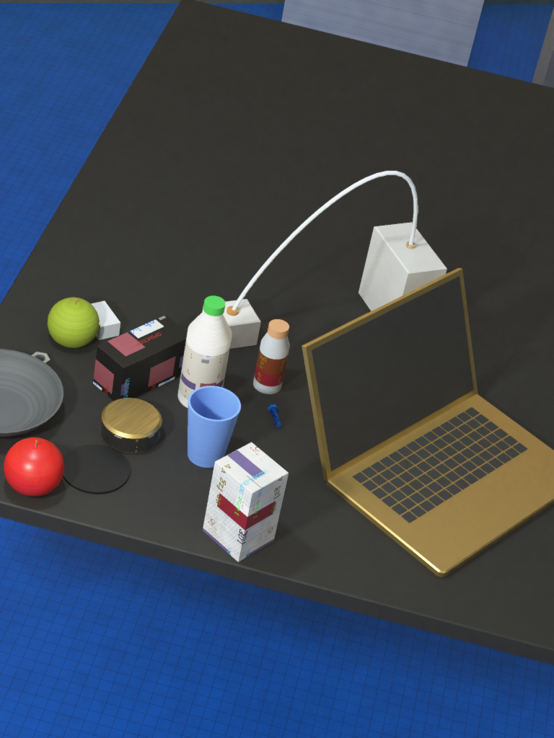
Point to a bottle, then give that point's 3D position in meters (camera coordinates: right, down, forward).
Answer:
(272, 358), at (-0.007, -0.015, 2.388)

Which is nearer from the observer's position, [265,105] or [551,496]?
[551,496]

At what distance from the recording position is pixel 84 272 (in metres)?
2.589

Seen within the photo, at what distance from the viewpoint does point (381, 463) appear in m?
2.334

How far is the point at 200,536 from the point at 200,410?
0.642 feet

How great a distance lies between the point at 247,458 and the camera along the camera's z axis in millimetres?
2125

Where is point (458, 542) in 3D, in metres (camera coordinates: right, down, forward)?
(0.248, 0.237, 2.236)

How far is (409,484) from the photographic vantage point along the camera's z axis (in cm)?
230.9

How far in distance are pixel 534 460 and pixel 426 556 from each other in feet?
0.923

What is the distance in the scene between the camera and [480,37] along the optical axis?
5.255 metres

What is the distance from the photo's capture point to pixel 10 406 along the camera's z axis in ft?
7.599

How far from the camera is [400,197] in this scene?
2900mm

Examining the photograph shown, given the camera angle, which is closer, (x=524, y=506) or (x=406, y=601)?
(x=406, y=601)

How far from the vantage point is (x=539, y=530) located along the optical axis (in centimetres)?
229.6

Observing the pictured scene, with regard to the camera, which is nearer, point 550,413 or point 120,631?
point 550,413

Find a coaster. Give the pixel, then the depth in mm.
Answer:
[95, 469], 2246 mm

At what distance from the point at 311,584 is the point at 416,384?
0.387 m

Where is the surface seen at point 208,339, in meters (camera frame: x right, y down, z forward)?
(-0.096, -0.042, 2.298)

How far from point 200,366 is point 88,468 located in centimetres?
22.1
